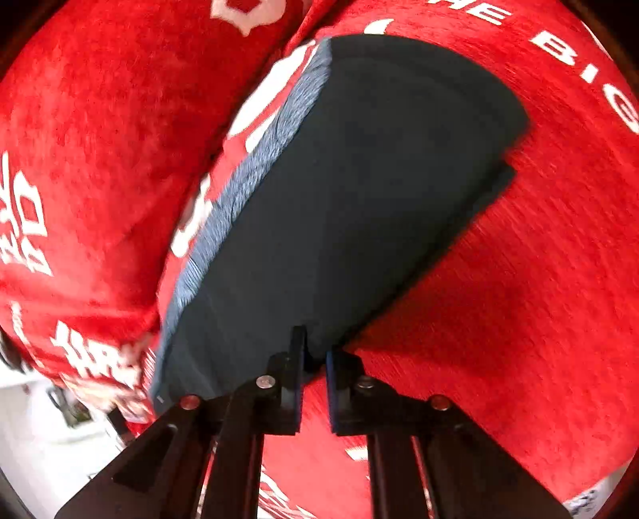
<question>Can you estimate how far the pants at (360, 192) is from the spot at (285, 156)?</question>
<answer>roughly 0.060m</answer>
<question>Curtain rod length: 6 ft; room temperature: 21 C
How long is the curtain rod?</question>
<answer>6 ft</answer>
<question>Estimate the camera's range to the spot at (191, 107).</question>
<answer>The camera is 0.174m from the spot at (191, 107).</answer>
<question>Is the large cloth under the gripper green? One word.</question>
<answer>No</answer>
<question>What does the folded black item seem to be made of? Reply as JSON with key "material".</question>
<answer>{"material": "fabric"}</answer>
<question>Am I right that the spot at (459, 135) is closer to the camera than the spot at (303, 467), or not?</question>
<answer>Yes</answer>
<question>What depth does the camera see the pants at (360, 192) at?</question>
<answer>Its depth is about 0.120m.</answer>
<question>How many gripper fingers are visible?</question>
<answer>There are two gripper fingers.</answer>
